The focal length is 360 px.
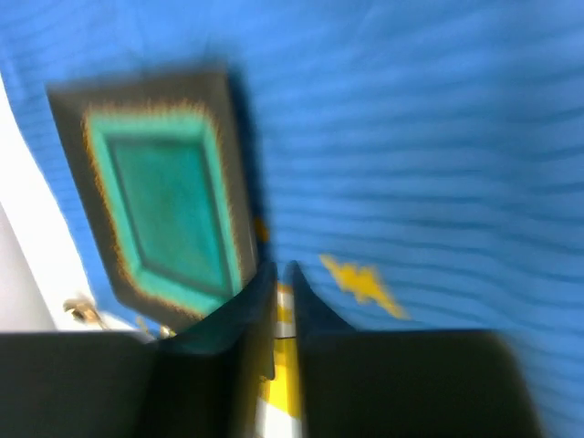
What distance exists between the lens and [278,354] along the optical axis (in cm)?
4.0

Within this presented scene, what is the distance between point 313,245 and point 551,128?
12.7 centimetres

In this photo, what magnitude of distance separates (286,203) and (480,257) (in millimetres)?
105

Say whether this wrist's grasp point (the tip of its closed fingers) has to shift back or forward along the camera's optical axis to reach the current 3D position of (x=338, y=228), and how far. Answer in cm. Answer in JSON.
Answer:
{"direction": "forward", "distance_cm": 4.5}

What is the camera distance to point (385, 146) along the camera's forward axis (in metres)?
0.158

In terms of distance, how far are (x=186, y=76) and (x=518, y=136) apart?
0.527 feet

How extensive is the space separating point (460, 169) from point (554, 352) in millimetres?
84

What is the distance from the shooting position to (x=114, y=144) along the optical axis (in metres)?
0.279

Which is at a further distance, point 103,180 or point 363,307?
point 103,180

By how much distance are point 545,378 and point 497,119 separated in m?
0.111

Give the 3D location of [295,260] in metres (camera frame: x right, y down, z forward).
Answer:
(0.001, 0.024, 0.224)

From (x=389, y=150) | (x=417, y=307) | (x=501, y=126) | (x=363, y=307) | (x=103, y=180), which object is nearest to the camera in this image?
(x=501, y=126)

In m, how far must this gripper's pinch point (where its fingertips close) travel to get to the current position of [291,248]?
0.074

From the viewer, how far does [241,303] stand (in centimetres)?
9.7

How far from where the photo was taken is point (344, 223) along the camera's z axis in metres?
0.191

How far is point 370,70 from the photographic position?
0.148 metres

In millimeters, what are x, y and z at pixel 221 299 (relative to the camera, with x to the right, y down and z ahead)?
(-55, 59, 272)

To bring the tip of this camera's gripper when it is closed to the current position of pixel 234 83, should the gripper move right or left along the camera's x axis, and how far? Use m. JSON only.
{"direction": "left", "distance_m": 0.027}

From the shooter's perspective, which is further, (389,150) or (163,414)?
(389,150)

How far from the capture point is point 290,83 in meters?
0.173

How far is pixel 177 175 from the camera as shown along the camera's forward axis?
249 mm

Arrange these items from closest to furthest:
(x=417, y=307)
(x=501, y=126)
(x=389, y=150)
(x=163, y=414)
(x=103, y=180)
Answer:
(x=163, y=414), (x=501, y=126), (x=389, y=150), (x=417, y=307), (x=103, y=180)

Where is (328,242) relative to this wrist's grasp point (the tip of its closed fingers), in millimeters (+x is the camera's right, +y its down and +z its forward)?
(24, -8, 54)

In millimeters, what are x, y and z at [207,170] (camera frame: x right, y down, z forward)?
(-54, -32, 224)

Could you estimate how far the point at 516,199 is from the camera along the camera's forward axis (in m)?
0.131

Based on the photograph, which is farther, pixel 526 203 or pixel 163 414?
pixel 526 203

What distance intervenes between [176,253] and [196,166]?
0.091 metres
